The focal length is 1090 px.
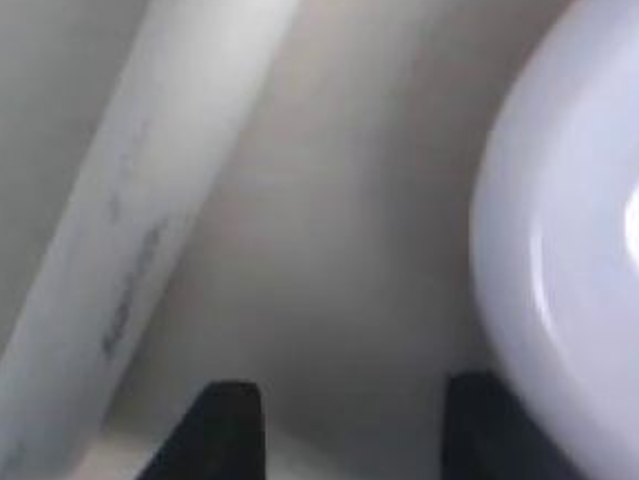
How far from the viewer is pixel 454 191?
123 millimetres

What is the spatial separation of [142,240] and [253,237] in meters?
0.013

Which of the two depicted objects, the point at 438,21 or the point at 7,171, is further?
the point at 7,171

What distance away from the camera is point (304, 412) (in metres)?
0.136

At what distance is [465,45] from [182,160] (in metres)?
0.035

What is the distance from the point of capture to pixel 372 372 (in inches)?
5.19

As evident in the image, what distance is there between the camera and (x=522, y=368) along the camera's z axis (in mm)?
124

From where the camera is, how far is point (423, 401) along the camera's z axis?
0.131 metres

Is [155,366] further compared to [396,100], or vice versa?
[155,366]

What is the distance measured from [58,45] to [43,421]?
47 millimetres

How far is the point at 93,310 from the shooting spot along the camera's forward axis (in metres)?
0.134

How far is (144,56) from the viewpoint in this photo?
12.6 centimetres

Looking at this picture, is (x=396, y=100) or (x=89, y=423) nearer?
(x=396, y=100)

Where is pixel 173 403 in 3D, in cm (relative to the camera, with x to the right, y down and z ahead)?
(-1.9, 2.1, 14.1)

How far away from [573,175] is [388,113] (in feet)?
0.071

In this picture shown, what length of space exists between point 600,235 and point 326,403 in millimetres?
40

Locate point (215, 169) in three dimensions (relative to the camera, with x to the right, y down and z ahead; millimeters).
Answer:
(-12, -8, 128)

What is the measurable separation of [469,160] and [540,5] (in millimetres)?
19

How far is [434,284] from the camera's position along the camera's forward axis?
0.127 meters

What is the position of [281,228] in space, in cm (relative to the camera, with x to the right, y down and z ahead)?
(-0.4, -0.1, 12.8)

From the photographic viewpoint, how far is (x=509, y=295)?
12.1 cm
